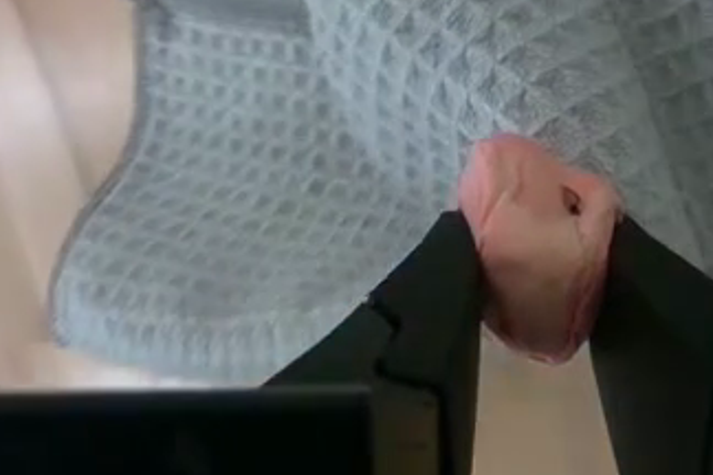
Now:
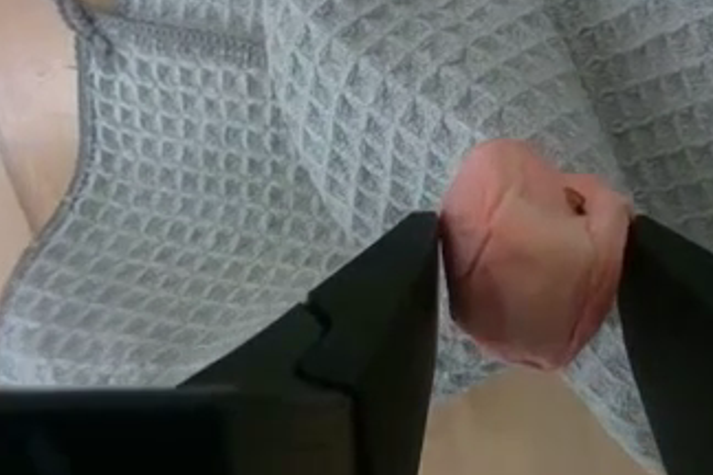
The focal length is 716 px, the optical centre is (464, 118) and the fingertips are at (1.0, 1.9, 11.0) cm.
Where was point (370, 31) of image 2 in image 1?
[398, 6]
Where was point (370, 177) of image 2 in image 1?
[414, 151]
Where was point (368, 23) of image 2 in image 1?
out of view
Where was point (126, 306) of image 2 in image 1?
[170, 261]
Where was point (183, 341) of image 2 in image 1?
[222, 295]
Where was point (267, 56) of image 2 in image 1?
[312, 30]
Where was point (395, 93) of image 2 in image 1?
[424, 73]
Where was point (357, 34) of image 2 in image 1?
[386, 10]
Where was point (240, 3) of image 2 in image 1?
out of view
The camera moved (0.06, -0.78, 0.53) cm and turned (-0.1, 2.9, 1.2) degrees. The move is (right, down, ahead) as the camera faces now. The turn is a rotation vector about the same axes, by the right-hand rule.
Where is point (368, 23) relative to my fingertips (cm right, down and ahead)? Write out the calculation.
Match in image 1: out of view, so can't triangulate
Depth ≈ 14.6 cm
Right of the camera = (x − centre x) × depth ÷ focal length = (368 − 464) × 14.6 ÷ 716 = -2.0 cm
Down from the camera = (y − centre y) × depth ÷ focal length = (23 − 118) × 14.6 ÷ 716 = -1.9 cm
Offset = (right, down, depth) − fingertips = (-2.0, -1.9, 14.6) − (1.0, 1.9, 11.0) = (-3.0, -3.8, 3.6) cm
Between the fingers? no
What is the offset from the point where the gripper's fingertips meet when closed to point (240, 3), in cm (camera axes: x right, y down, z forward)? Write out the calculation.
Match in image 1: out of view, so can't triangulate
Depth ≈ 17.6 cm
Right of the camera = (x − centre x) × depth ÷ focal length = (240 − 464) × 17.6 ÷ 716 = -5.5 cm
Down from the camera = (y − centre y) × depth ÷ focal length = (3 − 118) × 17.6 ÷ 716 = -2.8 cm
Offset = (right, down, depth) − fingertips = (-5.5, -2.8, 17.6) − (1.0, 1.9, 11.0) = (-6.5, -4.7, 6.6) cm
Between the fingers? no
